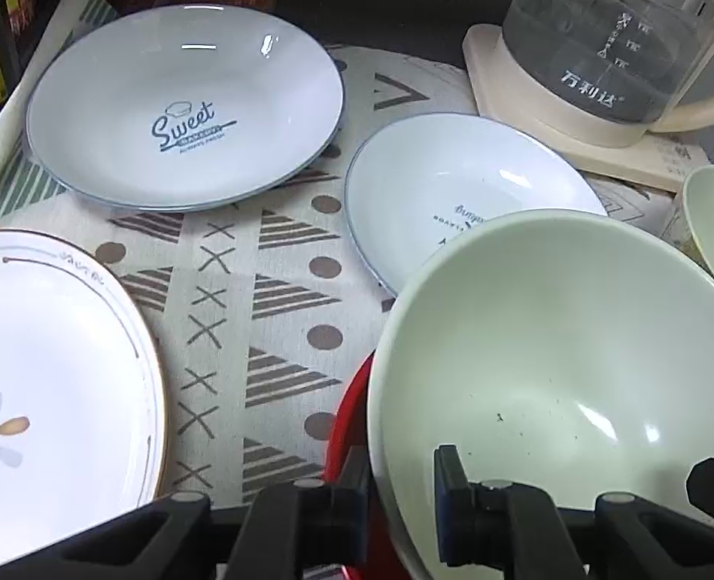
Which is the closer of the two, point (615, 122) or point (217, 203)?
point (217, 203)

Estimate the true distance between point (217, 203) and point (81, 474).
roughly 150 mm

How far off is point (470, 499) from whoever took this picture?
roughly 104 mm

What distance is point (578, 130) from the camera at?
roughly 372 mm

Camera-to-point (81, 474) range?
roughly 219 mm

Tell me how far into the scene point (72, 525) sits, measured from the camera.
roughly 206 mm

